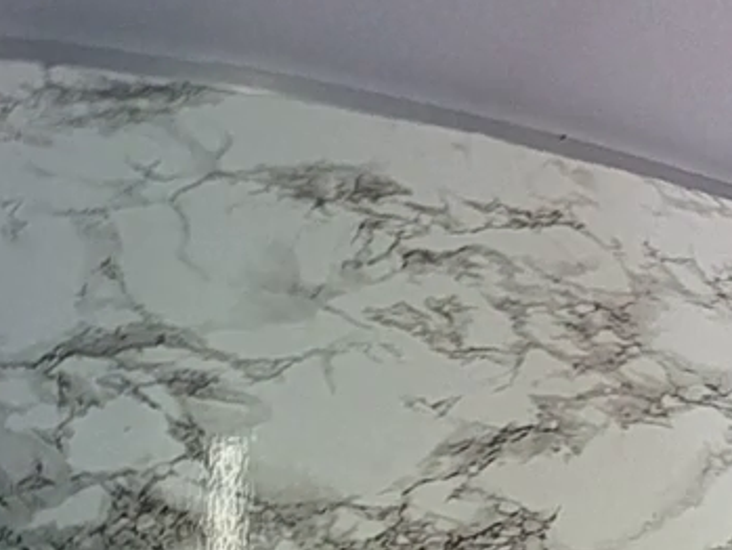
### How far is the spot at (556, 210) from me, looking through this camera?
Around 51.1 centimeters.

### Okay, how far behind the spot at (116, 429) does the spot at (718, 162) sit?
Around 28.1 centimeters.

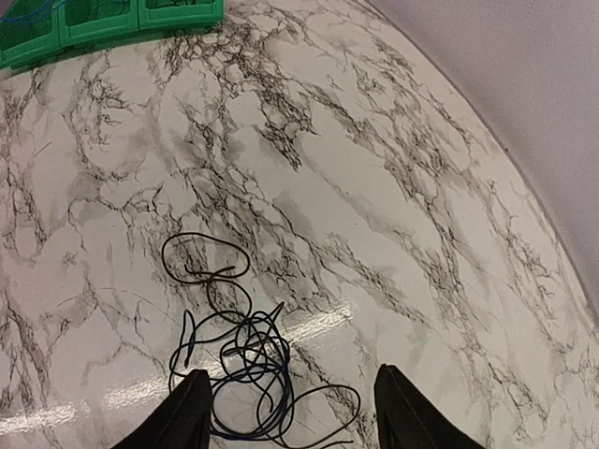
### How far is the spot at (466, 172) from me, looking through this camera?
Around 36.4 centimeters.

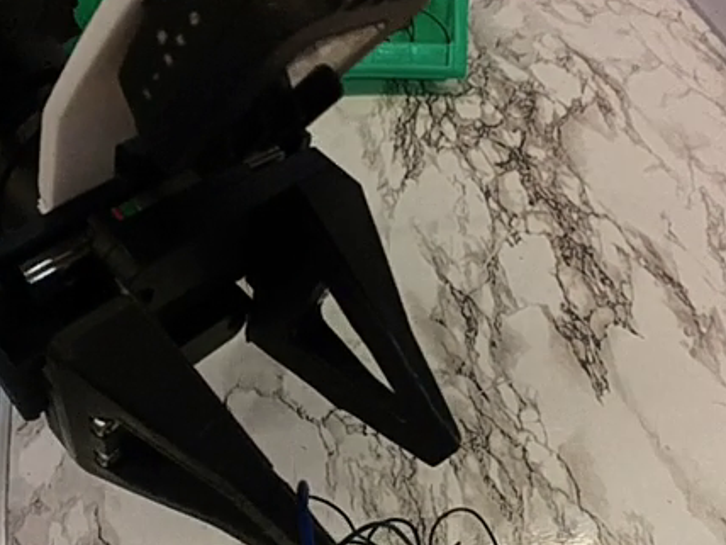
### How far is the spot at (177, 386) from me, looking through this camera?
Around 10.9 centimeters.

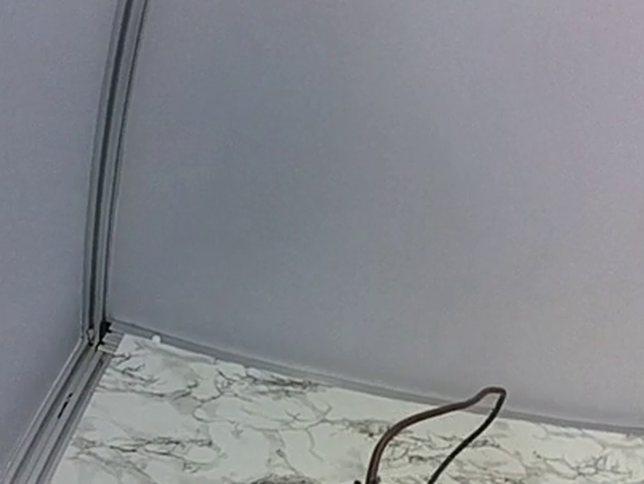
### How far is the spot at (345, 262) from me, looking through this camera?
Around 71.7 centimeters.

